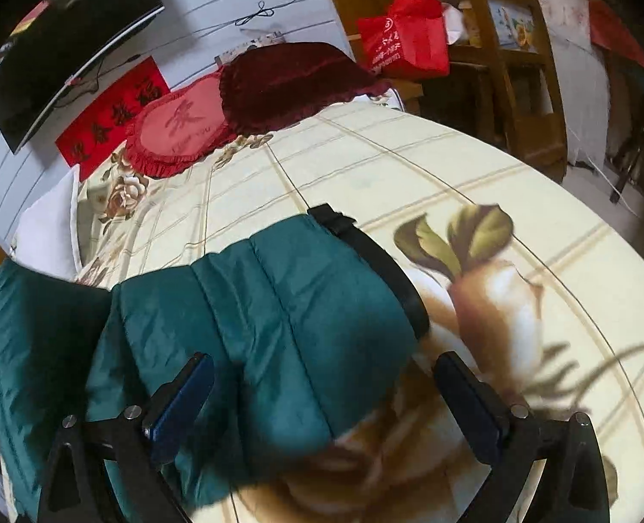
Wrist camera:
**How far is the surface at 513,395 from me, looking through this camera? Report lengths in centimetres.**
8.4 cm

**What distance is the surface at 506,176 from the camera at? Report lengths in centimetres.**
17.9 cm

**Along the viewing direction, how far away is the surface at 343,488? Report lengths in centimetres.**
8.2 cm

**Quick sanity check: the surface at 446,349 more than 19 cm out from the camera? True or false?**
False

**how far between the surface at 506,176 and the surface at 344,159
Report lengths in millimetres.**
167 mm

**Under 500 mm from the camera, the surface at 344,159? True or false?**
True

